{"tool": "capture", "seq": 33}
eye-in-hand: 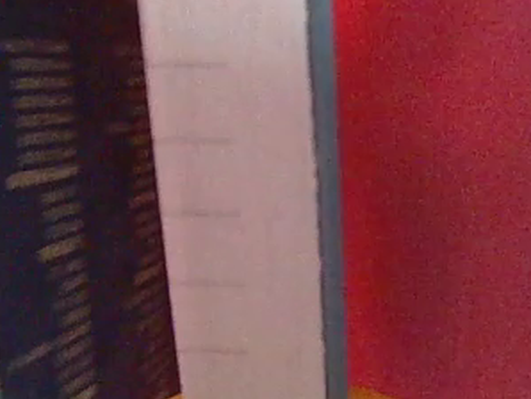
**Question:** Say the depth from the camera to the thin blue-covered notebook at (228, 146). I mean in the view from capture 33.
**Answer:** 46 millimeters

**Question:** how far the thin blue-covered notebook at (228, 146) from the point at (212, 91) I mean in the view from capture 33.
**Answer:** 4 millimeters

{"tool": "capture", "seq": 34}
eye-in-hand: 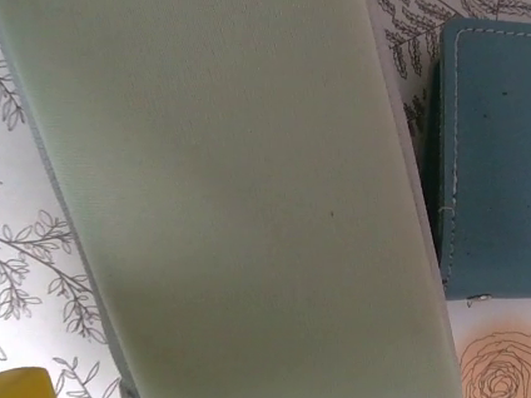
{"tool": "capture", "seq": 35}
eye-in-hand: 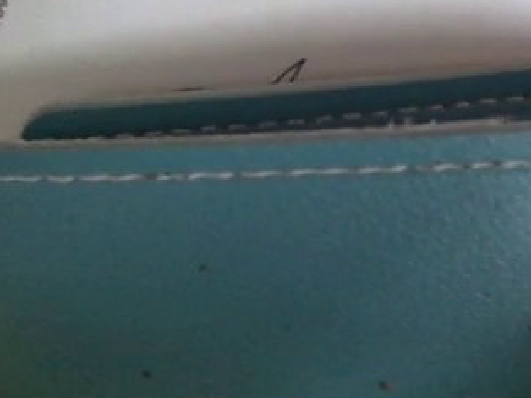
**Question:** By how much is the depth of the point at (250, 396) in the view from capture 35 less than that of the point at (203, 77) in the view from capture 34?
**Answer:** 25 millimeters

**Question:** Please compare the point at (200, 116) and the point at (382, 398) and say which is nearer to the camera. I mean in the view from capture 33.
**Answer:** the point at (200, 116)

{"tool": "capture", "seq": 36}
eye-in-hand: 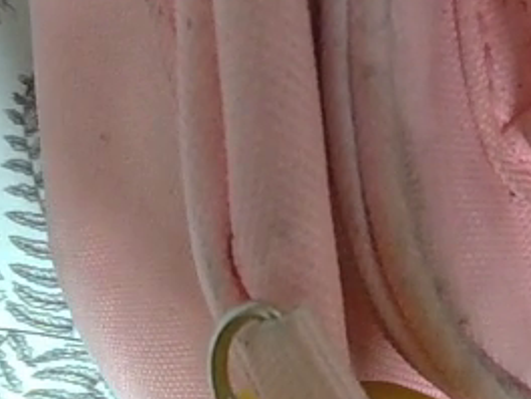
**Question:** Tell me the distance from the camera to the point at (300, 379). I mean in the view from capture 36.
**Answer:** 78 millimeters

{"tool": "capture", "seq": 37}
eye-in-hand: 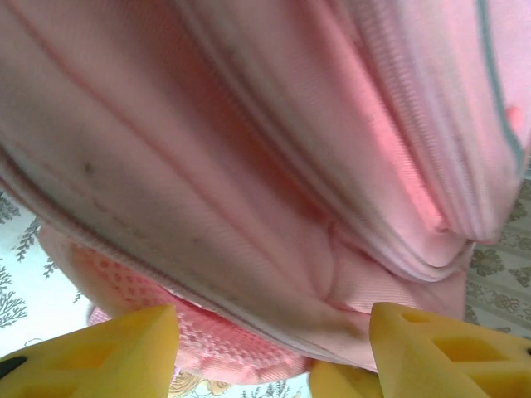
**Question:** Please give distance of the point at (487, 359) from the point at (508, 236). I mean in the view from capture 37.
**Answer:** 816 millimeters

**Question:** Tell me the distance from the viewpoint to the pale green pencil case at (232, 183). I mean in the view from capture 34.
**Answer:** 95 millimeters

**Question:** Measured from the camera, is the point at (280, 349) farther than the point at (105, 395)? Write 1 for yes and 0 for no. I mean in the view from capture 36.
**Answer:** 0

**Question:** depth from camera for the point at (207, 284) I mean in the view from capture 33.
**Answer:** 48 millimeters

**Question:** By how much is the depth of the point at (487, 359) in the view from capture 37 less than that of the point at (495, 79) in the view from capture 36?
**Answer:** 45 millimeters

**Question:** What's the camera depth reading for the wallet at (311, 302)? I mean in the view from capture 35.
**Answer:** 63 millimeters

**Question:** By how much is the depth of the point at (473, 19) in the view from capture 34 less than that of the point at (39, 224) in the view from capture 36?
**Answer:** 33 millimeters

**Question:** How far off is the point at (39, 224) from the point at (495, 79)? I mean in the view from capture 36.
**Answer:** 96 millimeters

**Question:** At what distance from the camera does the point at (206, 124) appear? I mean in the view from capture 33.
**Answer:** 46 millimeters

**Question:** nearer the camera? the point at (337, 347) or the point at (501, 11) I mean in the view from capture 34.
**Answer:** the point at (337, 347)

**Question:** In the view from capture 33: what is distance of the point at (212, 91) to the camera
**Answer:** 45 millimeters

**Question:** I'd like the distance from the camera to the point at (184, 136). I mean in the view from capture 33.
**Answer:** 46 millimeters

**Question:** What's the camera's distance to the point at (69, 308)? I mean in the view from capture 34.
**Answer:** 139 millimeters

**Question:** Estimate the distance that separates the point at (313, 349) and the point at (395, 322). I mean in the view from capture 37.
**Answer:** 37 millimeters

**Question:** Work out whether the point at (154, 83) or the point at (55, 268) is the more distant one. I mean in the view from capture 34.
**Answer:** the point at (55, 268)

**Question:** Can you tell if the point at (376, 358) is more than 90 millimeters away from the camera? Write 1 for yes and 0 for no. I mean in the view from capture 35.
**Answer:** 0

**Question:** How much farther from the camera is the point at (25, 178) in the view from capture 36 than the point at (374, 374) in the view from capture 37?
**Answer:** 32 millimeters

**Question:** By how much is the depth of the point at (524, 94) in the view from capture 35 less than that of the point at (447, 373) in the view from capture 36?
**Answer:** 29 millimeters

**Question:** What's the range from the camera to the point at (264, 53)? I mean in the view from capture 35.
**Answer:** 73 millimeters

